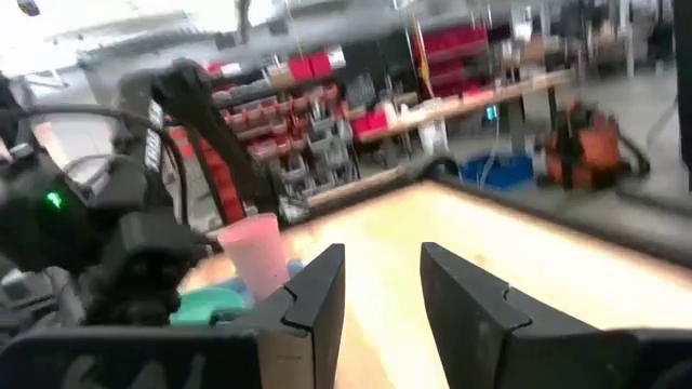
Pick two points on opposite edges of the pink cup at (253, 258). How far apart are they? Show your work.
Actual span ≈ 6.5 cm
Edge pixels: (236, 267), (282, 244)
Span in the image = √((282 − 236)² + (267 − 244)²) = 51 px
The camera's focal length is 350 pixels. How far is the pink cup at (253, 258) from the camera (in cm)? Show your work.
Distance = focal length × actual span ÷ span in the image = 350 × 6.5 ÷ 51 = 44.6 cm
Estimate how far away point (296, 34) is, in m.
4.443
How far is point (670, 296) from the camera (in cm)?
31.1
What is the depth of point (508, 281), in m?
0.392
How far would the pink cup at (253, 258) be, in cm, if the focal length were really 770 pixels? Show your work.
Distance = focal length × actual span ÷ span in the image = 770 × 6.5 ÷ 51 = 98.1 cm
